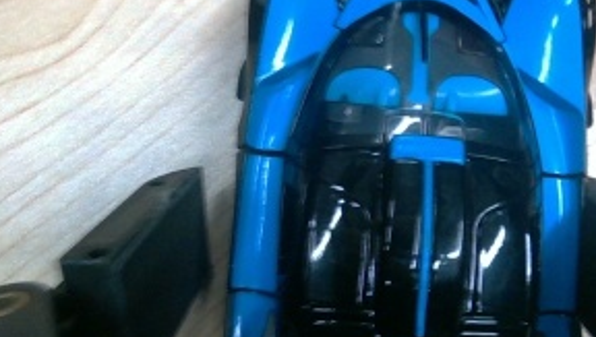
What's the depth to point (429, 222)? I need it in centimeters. 6 centimeters
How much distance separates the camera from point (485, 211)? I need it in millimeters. 67 millimeters
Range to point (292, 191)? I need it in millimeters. 73 millimeters
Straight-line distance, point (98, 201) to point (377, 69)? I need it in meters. 0.07 meters
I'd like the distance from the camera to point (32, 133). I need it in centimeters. 11 centimeters
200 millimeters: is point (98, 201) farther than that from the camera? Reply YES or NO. NO
